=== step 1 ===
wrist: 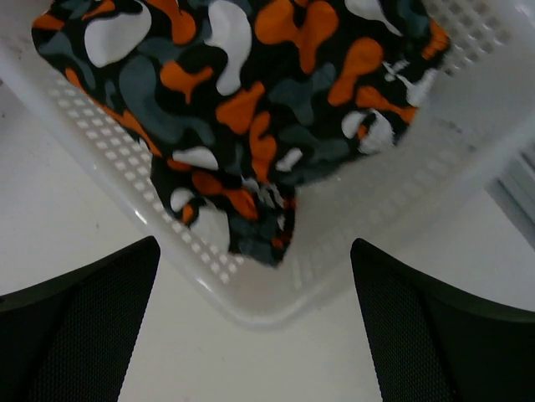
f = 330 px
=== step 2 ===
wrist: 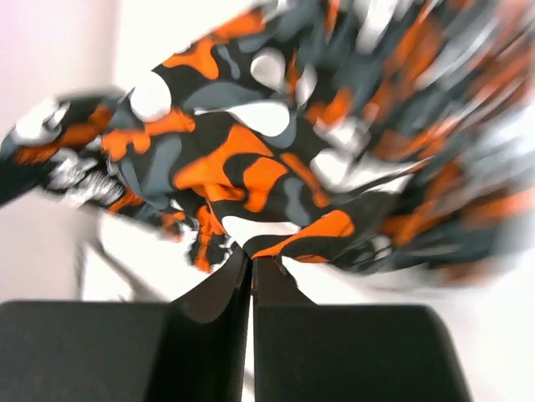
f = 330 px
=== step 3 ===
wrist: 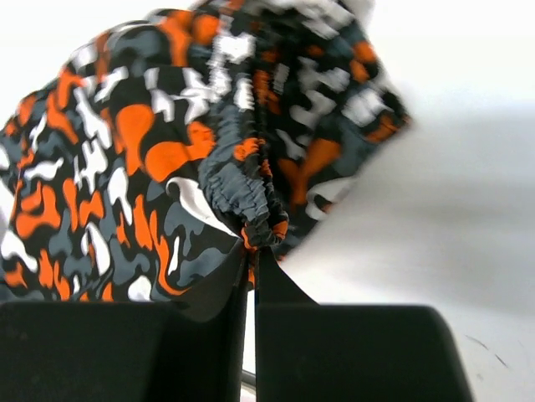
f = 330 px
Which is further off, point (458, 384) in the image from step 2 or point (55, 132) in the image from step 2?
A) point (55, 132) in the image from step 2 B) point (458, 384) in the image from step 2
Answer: A) point (55, 132) in the image from step 2
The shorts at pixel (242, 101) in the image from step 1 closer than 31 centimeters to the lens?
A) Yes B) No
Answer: A) Yes
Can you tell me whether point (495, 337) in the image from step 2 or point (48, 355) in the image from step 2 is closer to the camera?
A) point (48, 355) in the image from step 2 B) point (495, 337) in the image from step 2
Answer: A) point (48, 355) in the image from step 2
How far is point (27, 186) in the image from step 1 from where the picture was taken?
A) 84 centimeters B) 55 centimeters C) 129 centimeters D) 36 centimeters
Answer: D) 36 centimeters
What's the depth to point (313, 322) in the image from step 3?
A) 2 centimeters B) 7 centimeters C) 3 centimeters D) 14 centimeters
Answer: C) 3 centimeters
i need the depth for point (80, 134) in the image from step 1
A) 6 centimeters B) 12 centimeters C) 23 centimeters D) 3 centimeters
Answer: C) 23 centimeters
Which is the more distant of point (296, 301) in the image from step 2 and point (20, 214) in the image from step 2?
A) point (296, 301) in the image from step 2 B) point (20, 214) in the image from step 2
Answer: B) point (20, 214) in the image from step 2
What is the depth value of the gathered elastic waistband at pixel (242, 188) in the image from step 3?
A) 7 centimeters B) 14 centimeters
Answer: B) 14 centimeters
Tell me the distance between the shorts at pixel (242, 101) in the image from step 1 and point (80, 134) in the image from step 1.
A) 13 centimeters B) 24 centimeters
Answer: A) 13 centimeters
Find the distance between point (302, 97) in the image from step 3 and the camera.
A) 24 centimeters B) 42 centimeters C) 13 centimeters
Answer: A) 24 centimeters
